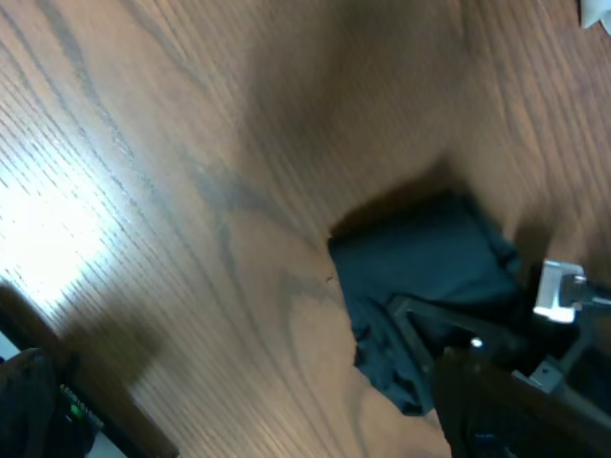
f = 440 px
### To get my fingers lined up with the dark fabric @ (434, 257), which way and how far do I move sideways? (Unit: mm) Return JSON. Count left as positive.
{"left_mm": -136}

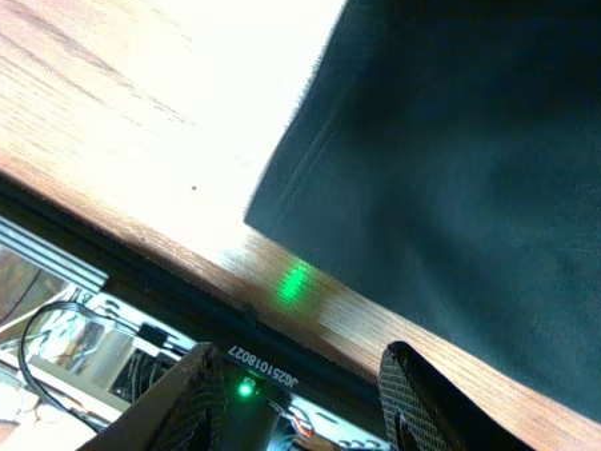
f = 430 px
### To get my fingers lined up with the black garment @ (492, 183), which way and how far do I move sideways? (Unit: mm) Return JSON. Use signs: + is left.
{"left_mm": -51}

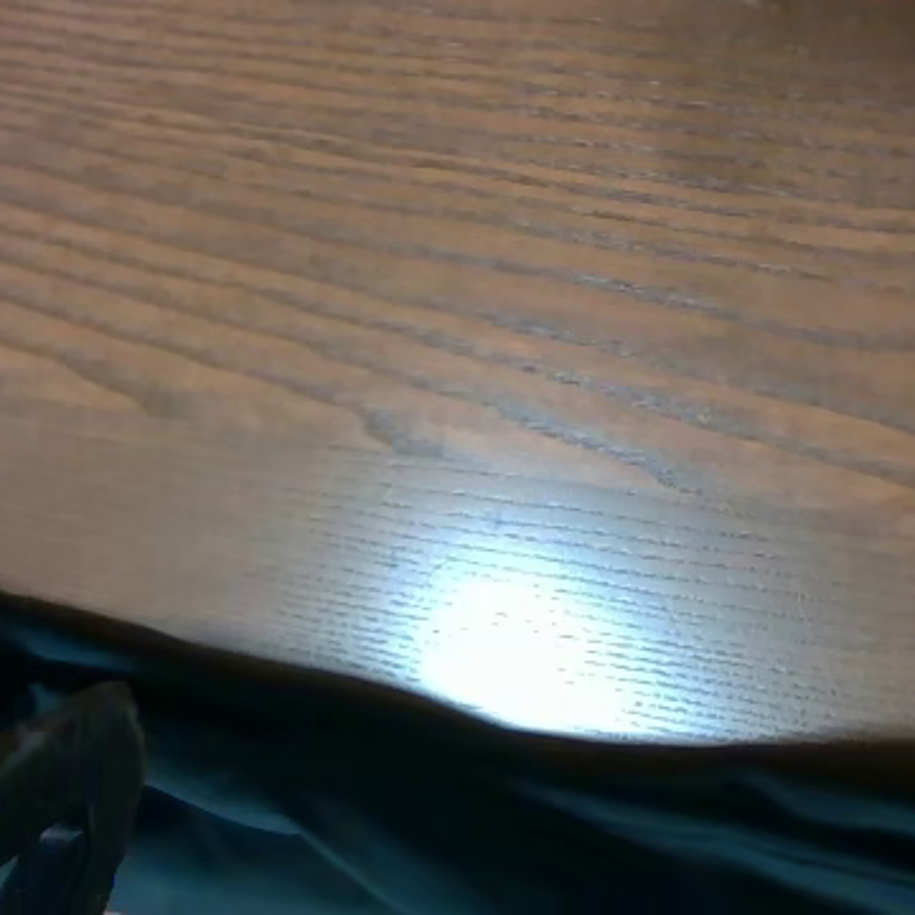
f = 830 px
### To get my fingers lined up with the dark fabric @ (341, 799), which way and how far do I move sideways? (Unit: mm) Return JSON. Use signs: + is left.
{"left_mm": 70}

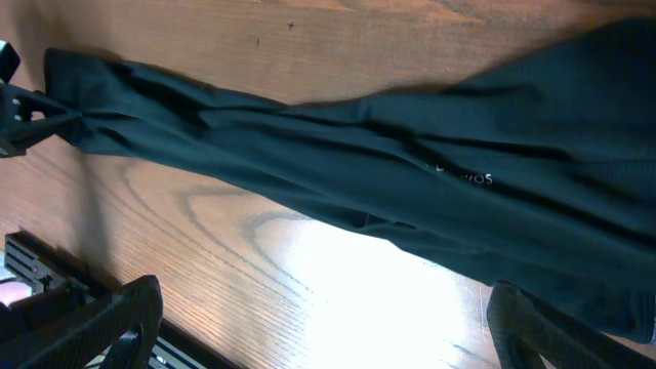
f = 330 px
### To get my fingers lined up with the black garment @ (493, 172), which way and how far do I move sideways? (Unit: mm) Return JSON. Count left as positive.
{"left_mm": -116}

